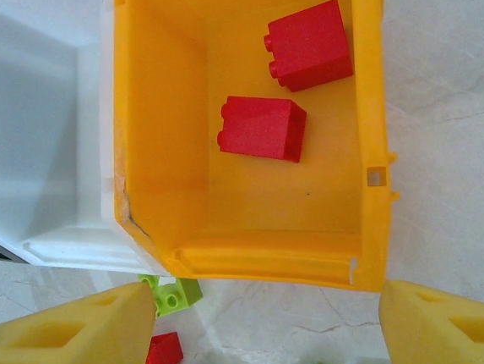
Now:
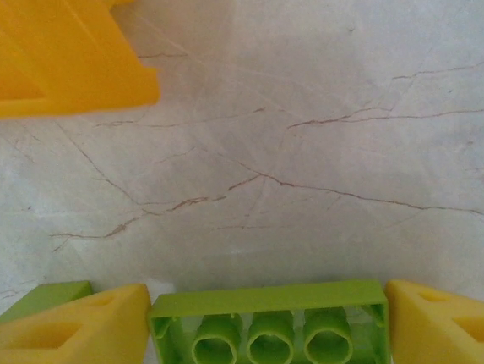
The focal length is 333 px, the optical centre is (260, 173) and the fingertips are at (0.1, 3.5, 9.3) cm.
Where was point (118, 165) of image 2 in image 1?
[336, 298]
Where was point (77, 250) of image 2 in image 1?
[304, 336]
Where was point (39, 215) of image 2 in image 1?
[289, 314]
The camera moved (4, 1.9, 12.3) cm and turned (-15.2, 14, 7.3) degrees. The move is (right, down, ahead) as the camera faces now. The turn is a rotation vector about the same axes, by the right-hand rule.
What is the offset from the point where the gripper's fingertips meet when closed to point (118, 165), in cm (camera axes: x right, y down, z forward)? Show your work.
In image 1: (336, 298)
Lens distortion: small
Corrected for the turn = (336, 298) rotated by (15.2, -14, -7.3) degrees = (260, 198)
Parallax in x = 260 - 118 = 142 px
Pixels from centre = 260 - 260 = 0 px
Depth = (focal length · move right - pixels from centre · move ahead) / parallax = (333 · 4 - 0 · 12.3) / 142 = (1332 - 0) / 142 = 1332 / 142 = 9.4 cm
Right of the camera = (x - centre x) · depth / focal length = (118 - 260) · 9.4 / 333 = -4.0 cm
Down from the camera = (y - centre y) · depth / focal length = (165 - 173) · 9.4 / 333 = -0.2 cm
Offset = (right, down, depth) - fingertips = (-4.0, -0.2, 9.4) - (0.1, 3.5, 9.3) = (-4.1, -3.7, 0.1) cm
Is that point where the fingertips would close? no
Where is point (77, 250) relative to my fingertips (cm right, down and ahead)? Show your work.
In image 1: (304, 336)
Lens distortion: small
Corrected for the turn = (304, 336) rotated by (15.2, -14, -7.3) degrees = (235, 235)
Parallax in x = 235 - 77 = 158 px
Pixels from centre = 235 - 260 = -25 px
Depth = (focal length · move right - pixels from centre · move ahead) / parallax = (333 · 4 - (-25) · 12.3) / 158 = (1332 - (-307.5)) / 158 = 1639.5 / 158 = 10.4 cm
Right of the camera = (x - centre x) · depth / focal length = (77 - 260) · 10.4 / 333 = -5.7 cm
Down from the camera = (y - centre y) · depth / focal length = (250 - 173) · 10.4 / 333 = 2.4 cm
Offset = (right, down, depth) - fingertips = (-5.7, 2.4, 10.4) - (0.1, 3.5, 9.3) = (-5.8, -1.1, 1.1) cm
Is that point where the fingertips would close? no
